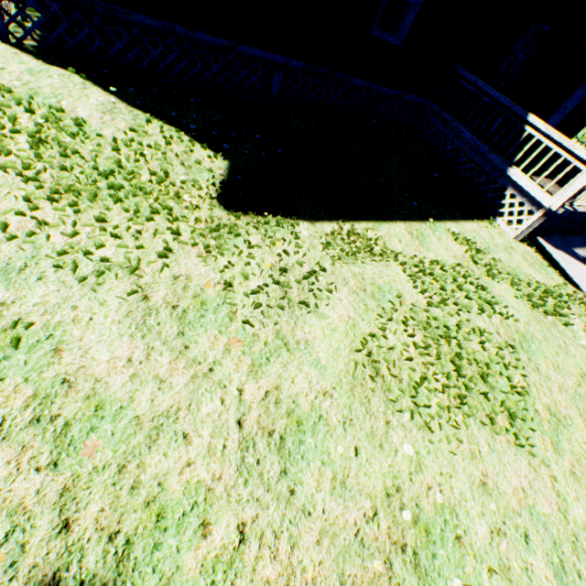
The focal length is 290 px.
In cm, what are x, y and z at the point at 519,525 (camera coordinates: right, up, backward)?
(216, -221, -279)

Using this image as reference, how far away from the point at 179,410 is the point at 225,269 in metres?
1.63

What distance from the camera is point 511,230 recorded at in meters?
7.70

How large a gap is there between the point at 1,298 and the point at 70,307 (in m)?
0.50

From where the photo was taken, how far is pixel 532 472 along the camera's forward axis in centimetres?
317

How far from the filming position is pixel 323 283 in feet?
13.3

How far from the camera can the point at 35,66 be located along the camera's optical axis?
468cm

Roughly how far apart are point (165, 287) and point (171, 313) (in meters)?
0.32

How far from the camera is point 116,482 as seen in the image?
2.02m

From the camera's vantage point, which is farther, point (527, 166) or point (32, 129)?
point (527, 166)

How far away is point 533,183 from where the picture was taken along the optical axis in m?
6.94

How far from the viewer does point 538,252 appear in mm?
7426

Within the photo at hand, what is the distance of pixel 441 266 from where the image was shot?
5.16 m

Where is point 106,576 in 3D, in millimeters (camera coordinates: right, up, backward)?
(-1128, -1716, -1774)

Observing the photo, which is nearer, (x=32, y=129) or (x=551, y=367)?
(x=32, y=129)

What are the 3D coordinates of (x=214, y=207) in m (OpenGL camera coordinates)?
(-1.10, 1.20, -4.12)

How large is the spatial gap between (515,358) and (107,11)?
8.53 metres

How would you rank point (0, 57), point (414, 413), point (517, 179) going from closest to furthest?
point (414, 413) < point (0, 57) < point (517, 179)

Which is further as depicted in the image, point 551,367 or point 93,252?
point 551,367

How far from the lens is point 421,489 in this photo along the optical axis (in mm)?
2693

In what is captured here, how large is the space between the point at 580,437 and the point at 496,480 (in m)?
1.72

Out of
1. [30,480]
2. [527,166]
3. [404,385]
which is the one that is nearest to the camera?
[30,480]

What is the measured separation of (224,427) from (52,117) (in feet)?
15.2
